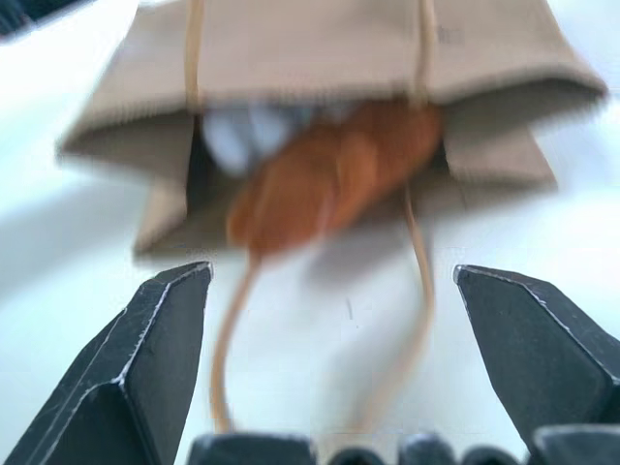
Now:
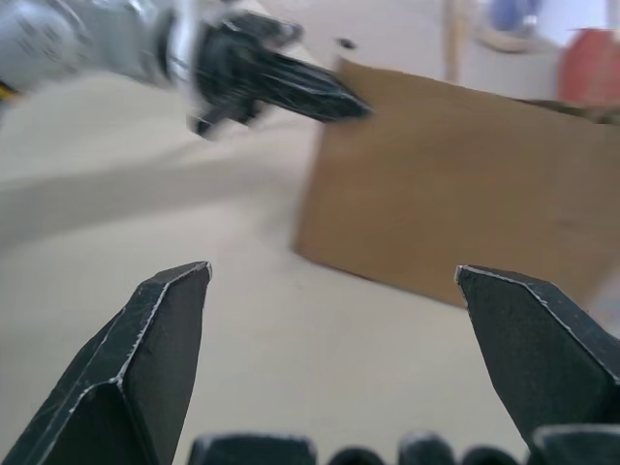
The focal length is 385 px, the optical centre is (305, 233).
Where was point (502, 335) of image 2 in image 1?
on the gripper
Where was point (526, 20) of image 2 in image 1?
out of view
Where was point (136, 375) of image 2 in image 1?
on the gripper
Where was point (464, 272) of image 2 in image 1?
on the gripper
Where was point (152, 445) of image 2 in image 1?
on the gripper
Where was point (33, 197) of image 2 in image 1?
out of view
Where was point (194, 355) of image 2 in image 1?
on the gripper
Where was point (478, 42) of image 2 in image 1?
out of view
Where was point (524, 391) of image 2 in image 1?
on the gripper
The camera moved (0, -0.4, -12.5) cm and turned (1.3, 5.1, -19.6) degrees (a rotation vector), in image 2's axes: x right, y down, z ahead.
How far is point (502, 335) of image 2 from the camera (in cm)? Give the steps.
Same point in image 1: it moves with the camera, so can't triangulate
Depth by eye ≈ 8.3 cm
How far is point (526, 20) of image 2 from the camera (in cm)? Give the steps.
Same point in image 1: out of view, so can't triangulate
Depth by eye ≈ 55.6 cm
